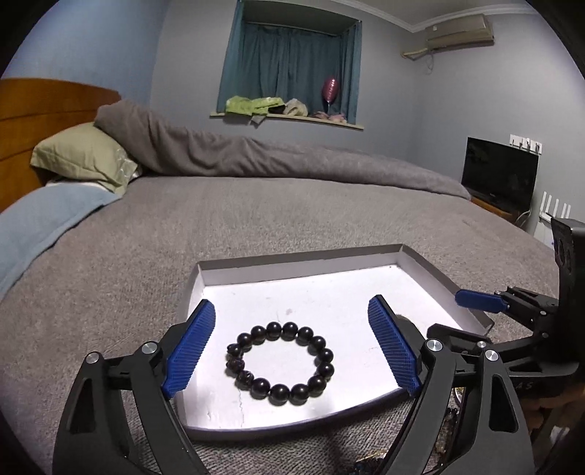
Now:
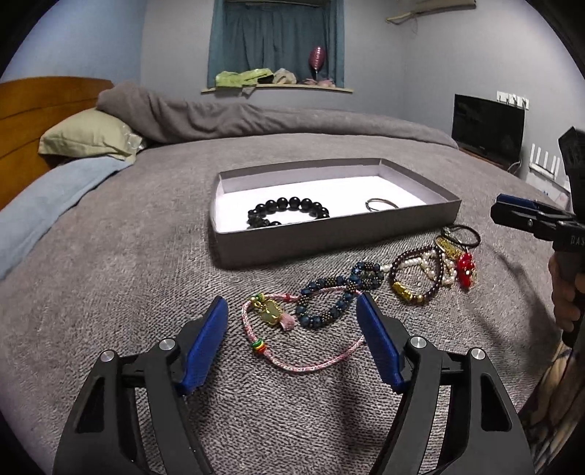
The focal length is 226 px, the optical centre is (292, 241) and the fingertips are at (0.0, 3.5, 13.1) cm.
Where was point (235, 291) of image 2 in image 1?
out of view
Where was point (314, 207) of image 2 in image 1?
[314, 343]
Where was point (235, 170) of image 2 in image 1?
[219, 260]
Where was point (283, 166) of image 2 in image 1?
[280, 257]
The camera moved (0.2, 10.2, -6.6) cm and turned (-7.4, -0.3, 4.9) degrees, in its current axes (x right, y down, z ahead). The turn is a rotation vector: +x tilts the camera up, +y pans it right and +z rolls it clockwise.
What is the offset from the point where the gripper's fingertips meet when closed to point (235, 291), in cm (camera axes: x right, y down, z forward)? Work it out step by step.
Same point in image 1: out of view, so can't triangulate
Depth ≈ 15.1 cm
Right of the camera ≈ -3.9 cm
Down from the camera ≈ 3.5 cm
Offset = (right, down, depth) − fingertips = (-3.9, 3.5, 15.1) − (0.0, 3.5, 13.1) = (-3.9, 0.0, 2.0) cm
Is that point where the fingertips would close? no
